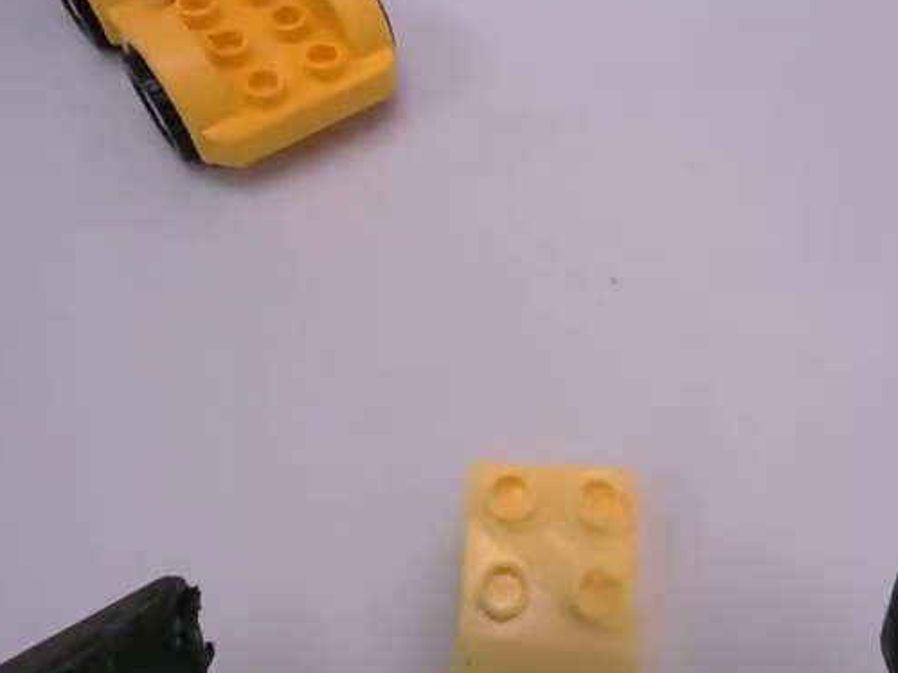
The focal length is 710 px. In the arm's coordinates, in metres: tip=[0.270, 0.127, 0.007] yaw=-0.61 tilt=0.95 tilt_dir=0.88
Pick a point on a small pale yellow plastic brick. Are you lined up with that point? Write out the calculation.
Small pale yellow plastic brick: pixel (551, 600)
Going straight down, the gripper lands at: (525, 639)
Error right in the image ≈ 0.005 m
Error up in the image ≈ 0.007 m
Image right, in the arm's axes = (cos(yaw), sin(yaw)) = (cos(-0.61), sin(-0.61)) = (0.820, -0.573)
Image up, in the arm's axes = (-sin(yaw), cos(yaw)) = (0.573, 0.820)
Move = error right × image right + error up × image up = 0.005 × (0.820, -0.573) + 0.007 × (0.573, 0.820) = (0.008, 0.003) m
New position = tip + move = (0.270, 0.127) + (0.008, 0.003) = (0.278, 0.130) m
Distance to move = √(0.008² + 0.003²) = 0.009 m
Lined up (within 0.02 m)? 0.009 < 0.02, so yes
